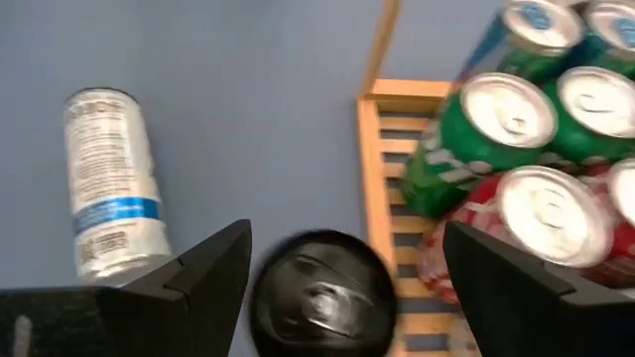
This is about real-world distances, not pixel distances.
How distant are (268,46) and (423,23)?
0.659 ft

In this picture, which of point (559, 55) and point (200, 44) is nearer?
point (559, 55)

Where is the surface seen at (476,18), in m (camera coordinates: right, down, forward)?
(0.206, -0.217, 0.424)

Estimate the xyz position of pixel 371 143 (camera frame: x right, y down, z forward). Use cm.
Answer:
(4.7, -3.6, 30.6)

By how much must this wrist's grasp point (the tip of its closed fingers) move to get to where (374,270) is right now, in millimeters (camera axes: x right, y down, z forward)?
(10, 17, 18)

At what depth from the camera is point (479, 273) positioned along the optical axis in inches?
3.34

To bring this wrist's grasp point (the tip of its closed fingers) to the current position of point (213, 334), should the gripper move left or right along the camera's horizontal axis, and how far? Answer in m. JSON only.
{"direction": "left", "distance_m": 0.036}

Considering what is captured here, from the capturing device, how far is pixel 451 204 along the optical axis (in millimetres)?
239

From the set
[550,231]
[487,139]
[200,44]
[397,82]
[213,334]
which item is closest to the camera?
[213,334]

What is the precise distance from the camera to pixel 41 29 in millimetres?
355

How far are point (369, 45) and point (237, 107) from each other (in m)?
0.177

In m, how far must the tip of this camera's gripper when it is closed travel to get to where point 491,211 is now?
0.100

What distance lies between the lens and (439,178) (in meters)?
0.227

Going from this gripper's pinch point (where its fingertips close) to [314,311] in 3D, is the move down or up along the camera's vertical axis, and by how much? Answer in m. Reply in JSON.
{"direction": "down", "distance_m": 0.028}

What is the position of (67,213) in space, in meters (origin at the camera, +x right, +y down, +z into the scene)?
(-0.212, 0.027, 0.266)

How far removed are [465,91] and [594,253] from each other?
0.110 metres

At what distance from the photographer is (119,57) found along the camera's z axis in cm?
34.6

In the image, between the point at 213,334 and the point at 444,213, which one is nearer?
the point at 213,334

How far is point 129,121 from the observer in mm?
252

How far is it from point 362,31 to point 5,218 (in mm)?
399

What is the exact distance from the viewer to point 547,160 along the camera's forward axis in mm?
212

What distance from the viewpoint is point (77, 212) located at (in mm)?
217

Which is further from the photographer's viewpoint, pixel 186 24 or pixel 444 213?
pixel 186 24

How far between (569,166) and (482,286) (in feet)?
0.572

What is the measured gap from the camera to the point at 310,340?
4.40 inches

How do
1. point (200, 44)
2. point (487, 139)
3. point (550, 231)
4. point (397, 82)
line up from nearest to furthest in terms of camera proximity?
point (550, 231)
point (487, 139)
point (397, 82)
point (200, 44)

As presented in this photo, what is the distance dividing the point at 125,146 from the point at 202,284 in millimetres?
216
